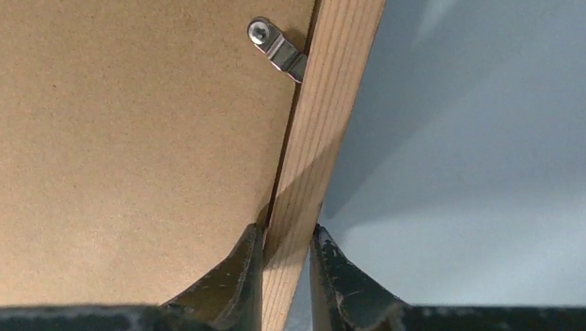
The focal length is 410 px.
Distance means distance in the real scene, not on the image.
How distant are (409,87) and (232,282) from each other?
0.079m

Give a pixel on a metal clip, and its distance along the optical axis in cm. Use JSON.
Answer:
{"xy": [278, 49], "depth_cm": 12.4}

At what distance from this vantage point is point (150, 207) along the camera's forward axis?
157 mm

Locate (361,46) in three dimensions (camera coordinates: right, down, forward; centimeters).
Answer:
(1.9, -3.2, 11.1)

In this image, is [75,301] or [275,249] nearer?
[275,249]

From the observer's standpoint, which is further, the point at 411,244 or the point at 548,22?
the point at 411,244

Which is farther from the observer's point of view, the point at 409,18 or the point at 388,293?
the point at 409,18

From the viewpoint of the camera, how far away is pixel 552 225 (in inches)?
5.42

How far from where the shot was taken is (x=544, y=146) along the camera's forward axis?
126 millimetres

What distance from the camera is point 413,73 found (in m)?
0.123

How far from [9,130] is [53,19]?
0.048 meters

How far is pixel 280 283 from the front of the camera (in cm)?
15.2

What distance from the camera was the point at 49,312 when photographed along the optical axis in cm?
3.4

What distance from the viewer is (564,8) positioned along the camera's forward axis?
10.8 centimetres

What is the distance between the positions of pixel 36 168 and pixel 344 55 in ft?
0.410

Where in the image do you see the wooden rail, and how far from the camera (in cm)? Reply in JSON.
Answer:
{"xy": [340, 70], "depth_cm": 11.4}

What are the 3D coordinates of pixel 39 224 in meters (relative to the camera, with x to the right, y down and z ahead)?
(-0.106, 0.025, 0.166)

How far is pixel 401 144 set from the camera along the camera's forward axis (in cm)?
13.4

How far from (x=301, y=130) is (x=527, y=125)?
69 mm
